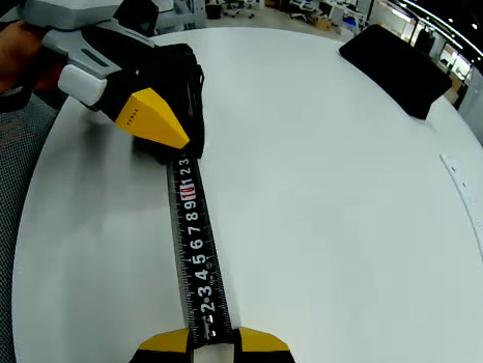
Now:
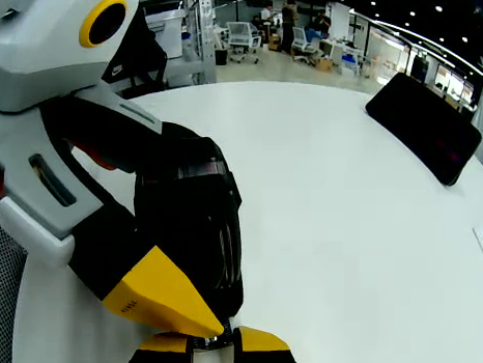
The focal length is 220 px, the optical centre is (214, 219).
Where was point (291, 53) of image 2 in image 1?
[289, 11]
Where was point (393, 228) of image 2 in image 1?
[347, 126]
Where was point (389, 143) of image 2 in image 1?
[357, 77]
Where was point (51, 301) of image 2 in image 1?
[59, 180]
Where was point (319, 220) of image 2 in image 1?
[277, 111]
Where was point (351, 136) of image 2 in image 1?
[320, 67]
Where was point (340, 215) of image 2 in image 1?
[296, 110]
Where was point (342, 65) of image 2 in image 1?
[342, 27]
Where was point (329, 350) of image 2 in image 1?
[283, 193]
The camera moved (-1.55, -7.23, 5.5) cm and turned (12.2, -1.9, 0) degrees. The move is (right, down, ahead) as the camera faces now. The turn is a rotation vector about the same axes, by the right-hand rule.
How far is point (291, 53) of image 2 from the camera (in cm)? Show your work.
Match in image 1: (289, 11)
Lens distortion: too large to triangulate
Depth by eye ≈ 321.8 cm
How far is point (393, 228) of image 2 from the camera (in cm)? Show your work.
Match in image 1: (347, 126)
Lens distortion: too large to triangulate
Depth by eye ≈ 16.5 cm
